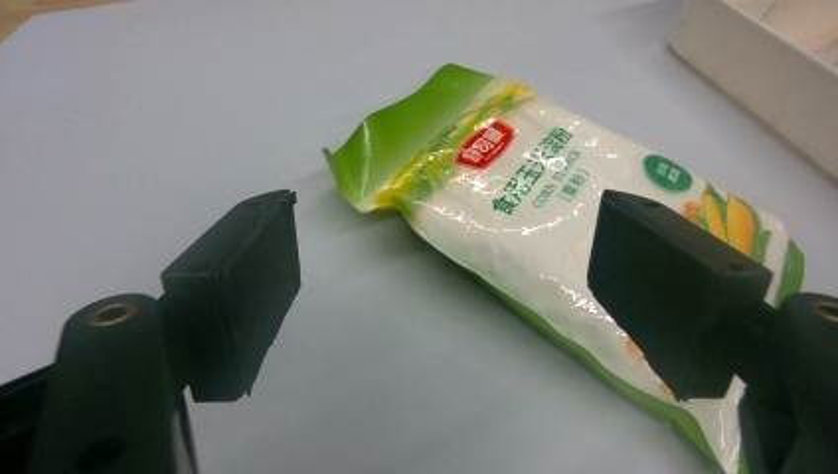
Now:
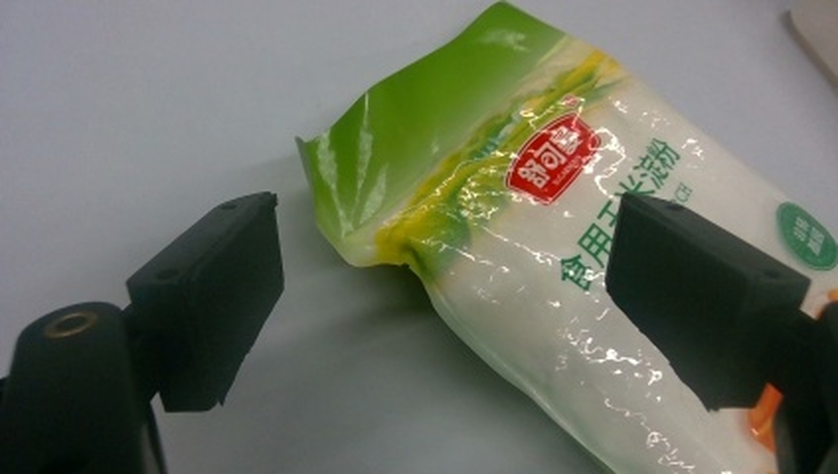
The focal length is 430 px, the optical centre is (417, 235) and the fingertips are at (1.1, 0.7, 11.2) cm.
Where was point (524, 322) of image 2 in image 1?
[472, 236]
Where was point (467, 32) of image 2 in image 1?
[427, 85]
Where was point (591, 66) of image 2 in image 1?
[511, 91]
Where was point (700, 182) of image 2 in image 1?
[587, 148]
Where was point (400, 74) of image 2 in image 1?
[384, 110]
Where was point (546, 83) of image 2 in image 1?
[479, 105]
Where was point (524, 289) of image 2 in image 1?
[470, 217]
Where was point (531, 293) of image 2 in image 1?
[474, 219]
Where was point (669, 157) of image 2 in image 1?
[564, 136]
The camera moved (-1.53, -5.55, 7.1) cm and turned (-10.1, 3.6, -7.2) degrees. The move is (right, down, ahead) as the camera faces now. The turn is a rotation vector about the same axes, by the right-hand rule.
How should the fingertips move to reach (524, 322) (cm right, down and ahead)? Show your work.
Same point in image 1: (472, 236)
Lens distortion: small
Corrected for the turn = (472, 236) rotated by (10.1, -3.6, 7.2) degrees = (450, 165)
Disparity in y = 165 − 322 = -157 px
Pixels from centre = 165 − 235 = -70 px
Depth = (focal length × move down − pixels from centre × move ahead) ÷ disparity = (430 × (-5.55) − (-70) × 7.1) ÷ (-157) = (-2386.5 − (-497)) ÷ (-157) = -1889.5 ÷ (-157) = 12.0 cm
Right of the camera = (x − centre x) × depth ÷ focal length = (524 − 417) × 12.0 ÷ 430 = 3.0 cm
Down from the camera = (y − centre y) × depth ÷ focal length = (322 − 235) × 12.0 ÷ 430 = 2.4 cm
Offset = (right, down, depth) − fingertips = (3.0, 2.4, 12.0) − (1.1, 0.7, 11.2) = (1.9, 1.7, 0.8) cm
Between the fingers? no
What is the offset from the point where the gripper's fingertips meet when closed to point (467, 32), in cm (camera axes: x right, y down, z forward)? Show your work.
Same point in image 1: (427, 85)
Lens distortion: small
Corrected for the turn = (427, 85) rotated by (10.1, -3.6, 7.2) degrees = (425, -5)
Disparity in x = 425 − 467 = -42 px
Pixels from centre = 425 − 417 = 8 px
Depth = (focal length × move right − pixels from centre × move ahead) ÷ disparity = (430 × (-1.53) − 8 × 7.1) ÷ (-42) = (-657.9 − 56.8) ÷ (-42) = -714.7 ÷ (-42) = 17.0 cm
Right of the camera = (x − centre x) × depth ÷ focal length = (467 − 417) × 17.0 ÷ 430 = 2.0 cm
Down from the camera = (y − centre y) × depth ÷ focal length = (32 − 235) × 17.0 ÷ 430 = -8.0 cm
Offset = (right, down, depth) − fingertips = (2.0, -8.0, 17.0) − (1.1, 0.7, 11.2) = (0.9, -8.7, 5.8) cm
Between the fingers? no
